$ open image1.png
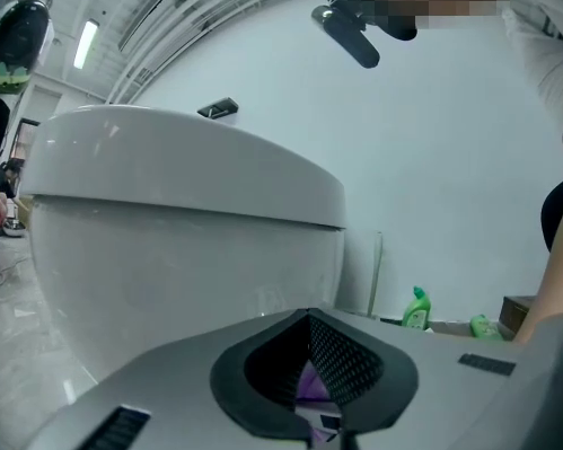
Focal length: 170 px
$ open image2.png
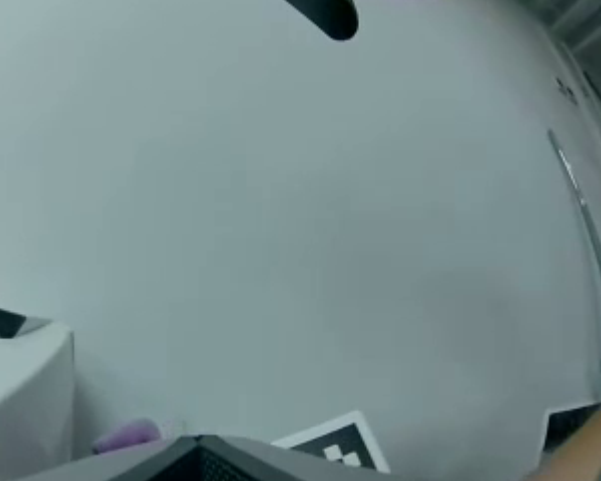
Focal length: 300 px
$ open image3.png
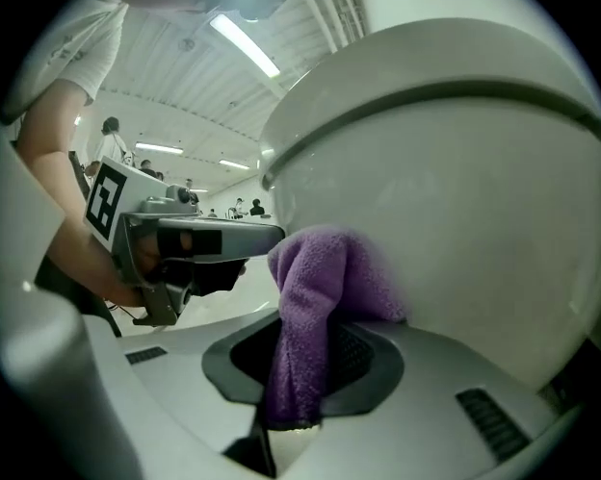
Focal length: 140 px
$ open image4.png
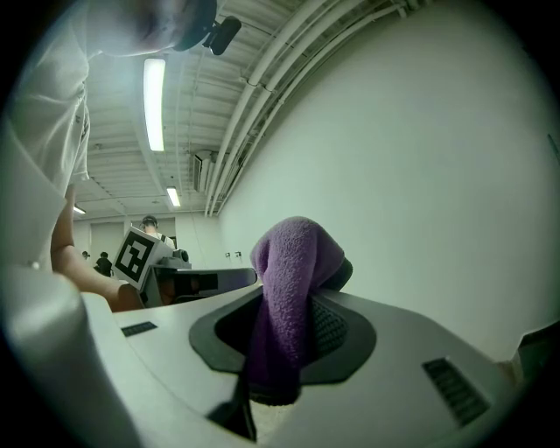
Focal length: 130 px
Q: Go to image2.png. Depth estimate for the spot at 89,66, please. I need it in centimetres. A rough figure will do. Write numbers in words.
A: forty-seven centimetres
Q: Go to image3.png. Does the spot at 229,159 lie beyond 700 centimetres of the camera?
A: no
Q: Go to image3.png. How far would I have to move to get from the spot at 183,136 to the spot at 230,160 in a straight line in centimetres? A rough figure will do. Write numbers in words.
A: one hundred eighty-two centimetres
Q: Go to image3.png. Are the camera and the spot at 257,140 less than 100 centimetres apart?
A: no
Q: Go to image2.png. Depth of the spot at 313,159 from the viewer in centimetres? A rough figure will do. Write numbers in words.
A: fifty-five centimetres
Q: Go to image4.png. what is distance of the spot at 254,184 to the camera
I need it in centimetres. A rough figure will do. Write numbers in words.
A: one hundred ninety centimetres
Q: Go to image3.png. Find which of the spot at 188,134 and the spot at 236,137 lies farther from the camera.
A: the spot at 236,137
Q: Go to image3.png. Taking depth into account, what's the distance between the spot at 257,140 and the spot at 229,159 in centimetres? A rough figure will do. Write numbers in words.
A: one hundred thirty-four centimetres
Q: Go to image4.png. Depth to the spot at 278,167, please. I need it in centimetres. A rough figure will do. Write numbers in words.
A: one hundred forty centimetres
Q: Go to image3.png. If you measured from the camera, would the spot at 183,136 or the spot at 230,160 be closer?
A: the spot at 183,136
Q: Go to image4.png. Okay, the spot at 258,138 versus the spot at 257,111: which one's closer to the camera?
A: the spot at 257,111
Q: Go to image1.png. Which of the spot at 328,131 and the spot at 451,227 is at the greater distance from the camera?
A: the spot at 328,131
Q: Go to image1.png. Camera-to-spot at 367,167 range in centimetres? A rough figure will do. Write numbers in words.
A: fifty-four centimetres
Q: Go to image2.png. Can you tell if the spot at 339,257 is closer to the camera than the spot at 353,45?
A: yes
